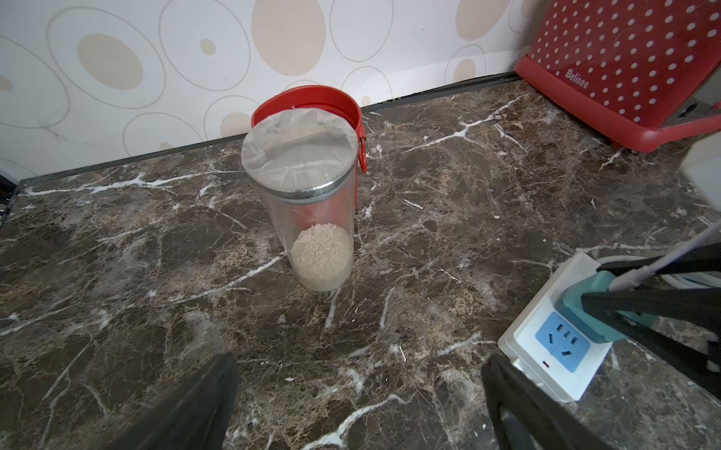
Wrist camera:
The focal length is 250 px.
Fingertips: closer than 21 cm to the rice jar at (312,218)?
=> yep
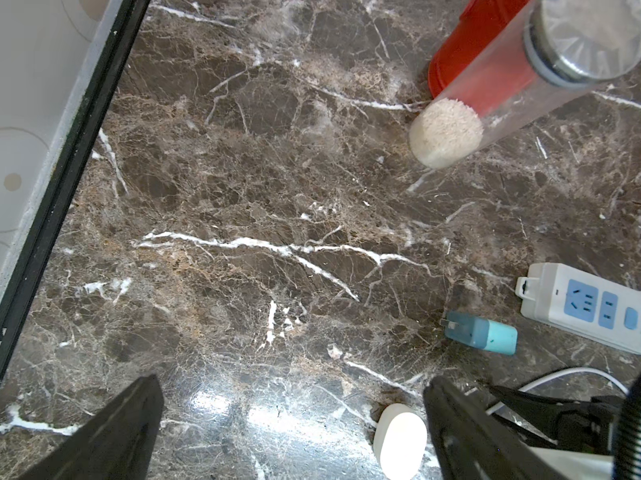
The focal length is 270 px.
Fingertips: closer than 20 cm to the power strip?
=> nope
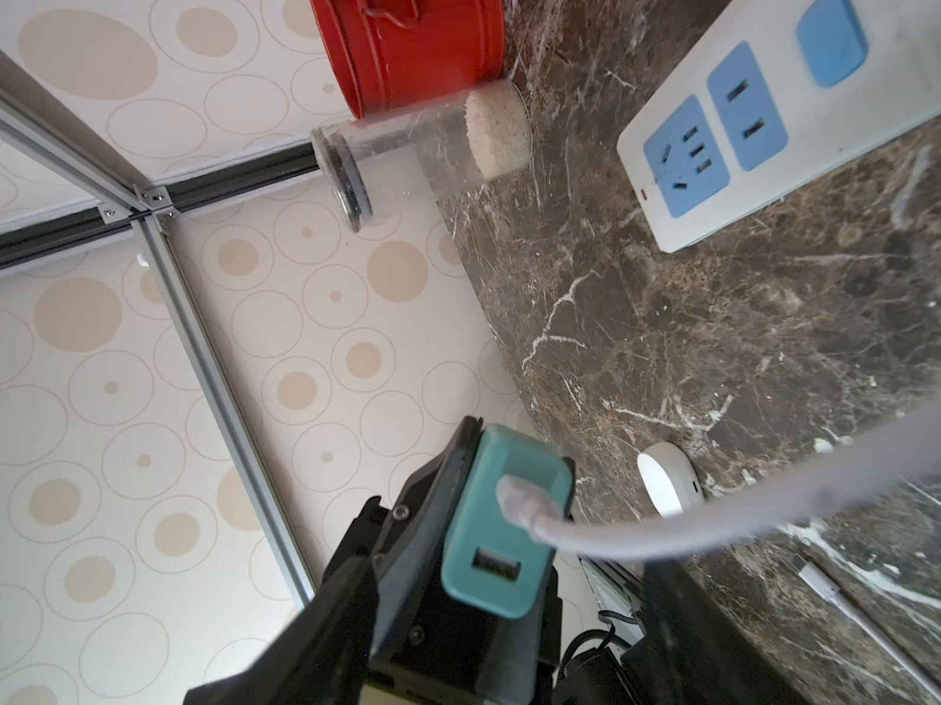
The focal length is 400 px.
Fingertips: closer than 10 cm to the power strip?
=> nope
